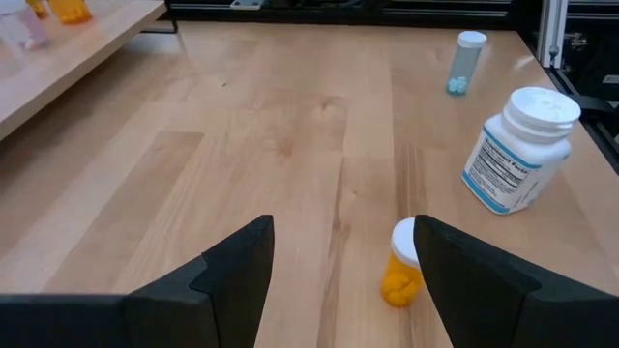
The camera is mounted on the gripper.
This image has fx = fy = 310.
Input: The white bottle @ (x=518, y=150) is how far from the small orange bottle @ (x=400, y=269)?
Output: 11.4 cm.
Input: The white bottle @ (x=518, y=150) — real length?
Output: 8.7 cm.
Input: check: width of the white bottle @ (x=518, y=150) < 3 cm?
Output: No.
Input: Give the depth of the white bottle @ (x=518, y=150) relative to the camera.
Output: 20.0 cm.
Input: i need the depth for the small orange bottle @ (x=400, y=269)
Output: 16.3 cm.
